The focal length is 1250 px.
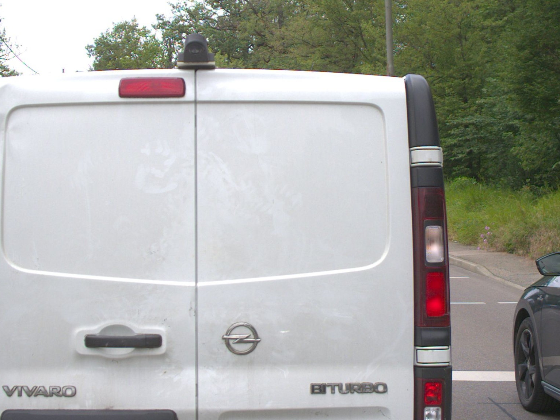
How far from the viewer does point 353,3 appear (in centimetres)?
6425

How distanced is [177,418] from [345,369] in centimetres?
59

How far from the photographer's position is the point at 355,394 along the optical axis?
168 inches

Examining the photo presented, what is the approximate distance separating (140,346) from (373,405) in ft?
2.70

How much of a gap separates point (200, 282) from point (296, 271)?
0.33 metres

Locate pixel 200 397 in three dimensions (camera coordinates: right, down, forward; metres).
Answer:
(-0.27, 0.64, 4.28)

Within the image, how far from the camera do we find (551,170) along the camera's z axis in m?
37.7

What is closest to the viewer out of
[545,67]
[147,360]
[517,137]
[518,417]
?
[147,360]

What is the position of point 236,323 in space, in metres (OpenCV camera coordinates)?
(-0.15, 0.38, 4.26)

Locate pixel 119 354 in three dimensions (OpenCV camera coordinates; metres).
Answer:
(-0.54, 0.49, 4.24)

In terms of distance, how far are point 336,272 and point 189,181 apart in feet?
1.95

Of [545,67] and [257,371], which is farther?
[545,67]

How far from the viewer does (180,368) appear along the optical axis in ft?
14.0

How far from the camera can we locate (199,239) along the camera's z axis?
4312mm

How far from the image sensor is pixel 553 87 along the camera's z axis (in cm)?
3218

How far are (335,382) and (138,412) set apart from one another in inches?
26.9

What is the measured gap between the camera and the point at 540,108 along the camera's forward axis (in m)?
33.4

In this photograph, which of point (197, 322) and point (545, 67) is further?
point (545, 67)

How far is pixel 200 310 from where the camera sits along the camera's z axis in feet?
14.0

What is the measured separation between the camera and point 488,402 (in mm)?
8836

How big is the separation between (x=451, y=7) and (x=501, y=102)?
13.6 feet

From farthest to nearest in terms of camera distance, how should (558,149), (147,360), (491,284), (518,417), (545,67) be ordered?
(558,149), (545,67), (491,284), (518,417), (147,360)
